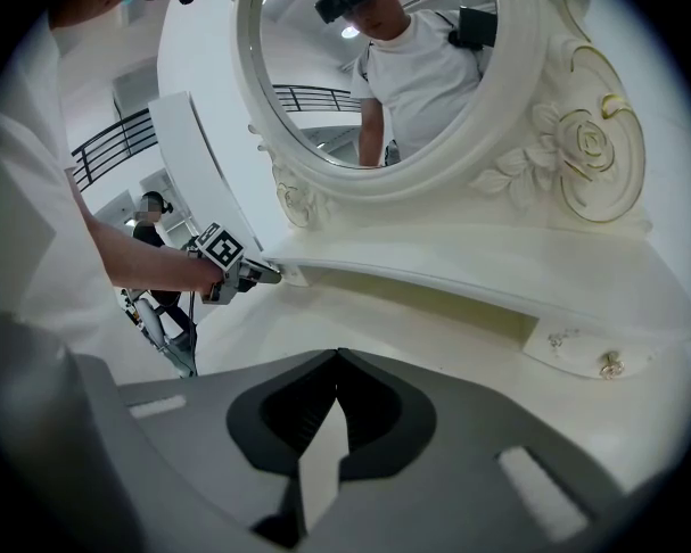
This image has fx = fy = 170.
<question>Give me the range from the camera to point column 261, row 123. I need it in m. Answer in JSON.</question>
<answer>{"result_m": 0.303}</answer>
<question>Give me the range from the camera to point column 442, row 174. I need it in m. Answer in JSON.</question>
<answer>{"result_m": 0.177}</answer>
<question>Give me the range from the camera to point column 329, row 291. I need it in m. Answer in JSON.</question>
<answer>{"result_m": 0.384}</answer>
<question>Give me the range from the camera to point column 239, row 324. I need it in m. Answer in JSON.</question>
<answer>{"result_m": 0.402}</answer>
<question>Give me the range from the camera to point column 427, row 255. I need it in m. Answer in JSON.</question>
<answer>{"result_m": 0.201}</answer>
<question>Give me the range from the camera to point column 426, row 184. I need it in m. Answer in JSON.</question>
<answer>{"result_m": 0.196}</answer>
